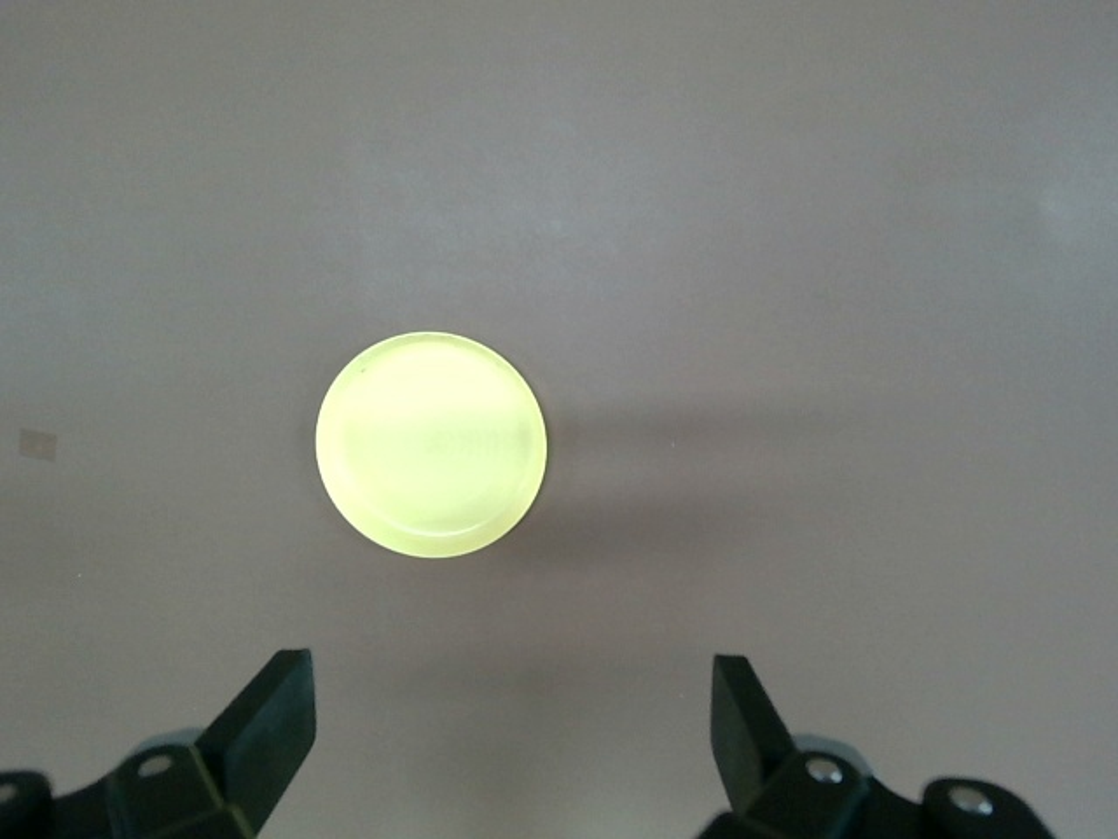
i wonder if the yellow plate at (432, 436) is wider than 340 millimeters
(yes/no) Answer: No
